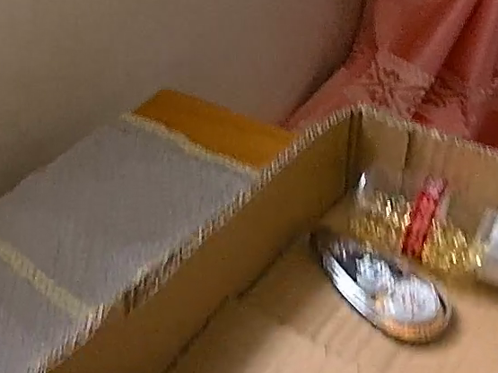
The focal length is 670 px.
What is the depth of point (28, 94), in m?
0.470
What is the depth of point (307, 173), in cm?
34.2
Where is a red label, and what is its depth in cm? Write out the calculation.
Pixel: (431, 195)
Edges: (407, 255), (437, 177)
Apparent size = sqrt((437 - 407)^2 + (255 - 177)^2) = 84 px
Actual size: about 4.3 cm
Distance from the camera = focal length * actual size / apparent size = 670 * 4.3 / 84 = 34.3 cm
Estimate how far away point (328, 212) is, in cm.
38.1
